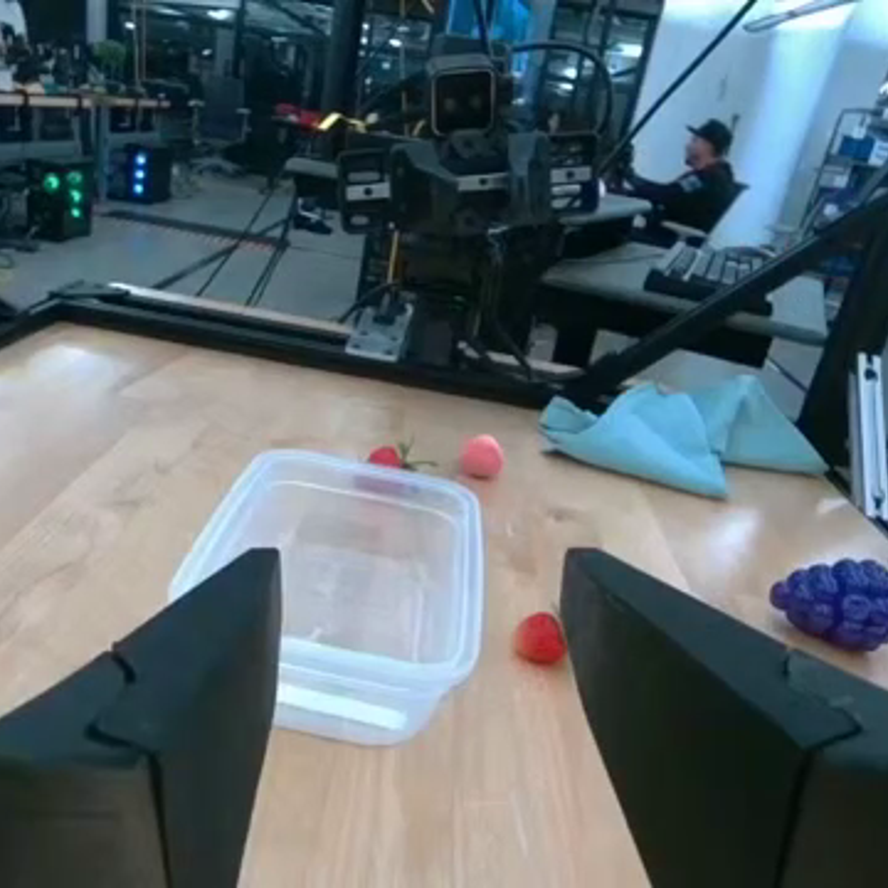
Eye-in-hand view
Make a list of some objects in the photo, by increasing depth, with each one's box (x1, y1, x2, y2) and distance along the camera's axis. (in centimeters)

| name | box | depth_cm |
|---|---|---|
| red strawberry | [513, 612, 567, 666] | 38.4 |
| clear plastic container | [170, 451, 483, 745] | 44.3 |
| pink round fruit | [459, 434, 503, 479] | 57.4 |
| light blue cloth | [540, 375, 826, 498] | 64.8 |
| black computer tower | [27, 163, 96, 242] | 362.2 |
| black computer tower | [109, 143, 173, 205] | 390.9 |
| office chair | [192, 74, 252, 178] | 391.2 |

